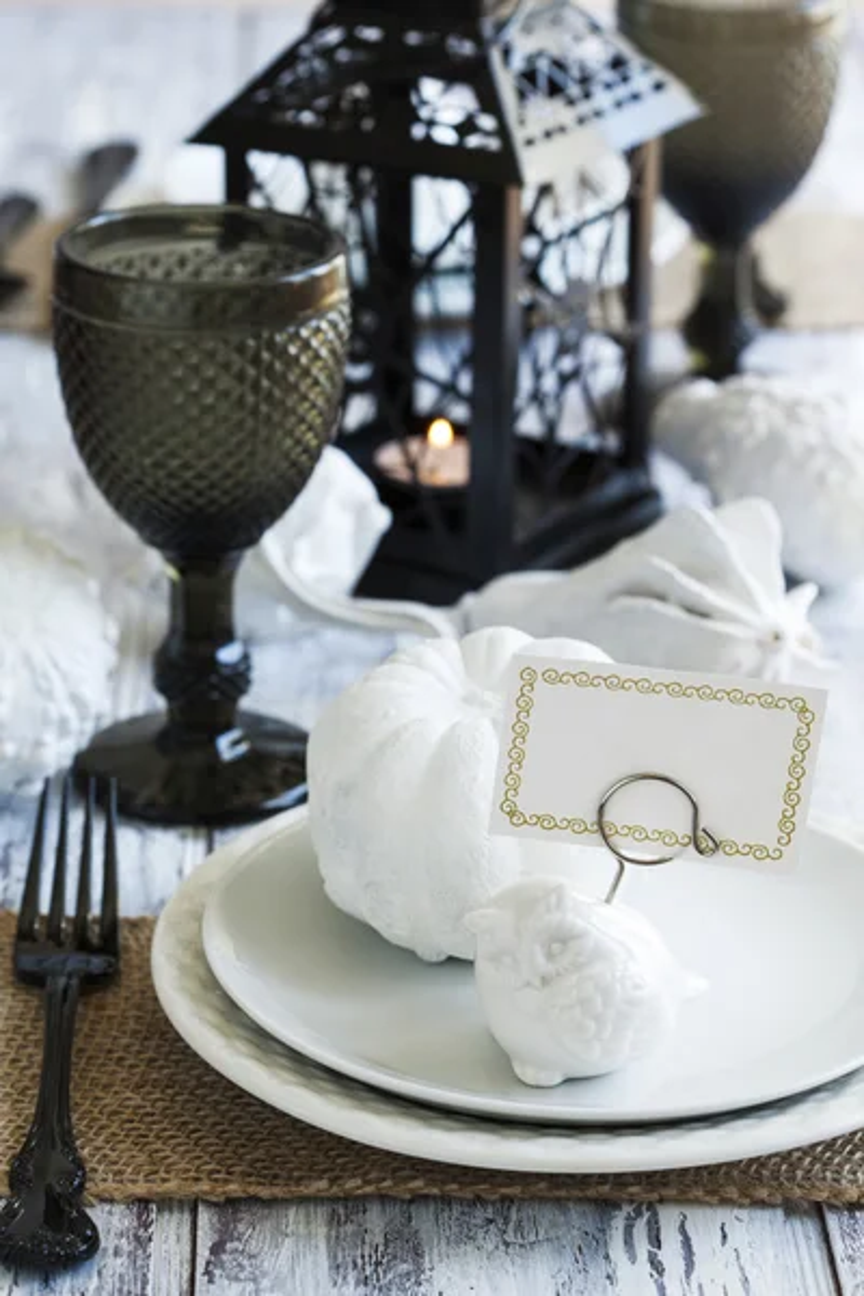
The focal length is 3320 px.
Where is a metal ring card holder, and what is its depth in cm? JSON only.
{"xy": [651, 860], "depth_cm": 85.4}
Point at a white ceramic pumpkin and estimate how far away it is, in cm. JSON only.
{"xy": [422, 791], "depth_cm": 89.1}
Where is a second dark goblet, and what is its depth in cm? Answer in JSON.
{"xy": [201, 463], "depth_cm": 102.6}
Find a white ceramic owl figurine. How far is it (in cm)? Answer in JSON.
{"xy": [573, 981], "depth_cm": 82.7}
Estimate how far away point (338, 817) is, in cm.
89.9
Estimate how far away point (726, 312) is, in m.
1.482
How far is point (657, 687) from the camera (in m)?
0.845
